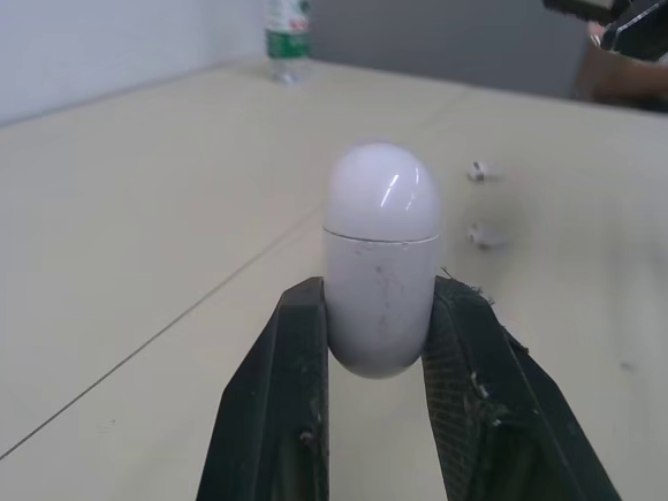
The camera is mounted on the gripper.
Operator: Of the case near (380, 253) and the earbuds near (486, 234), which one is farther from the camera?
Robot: the earbuds
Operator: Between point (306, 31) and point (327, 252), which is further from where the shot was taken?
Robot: point (306, 31)
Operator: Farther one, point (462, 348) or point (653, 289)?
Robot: point (653, 289)
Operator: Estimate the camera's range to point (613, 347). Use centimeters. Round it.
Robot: ~24 cm
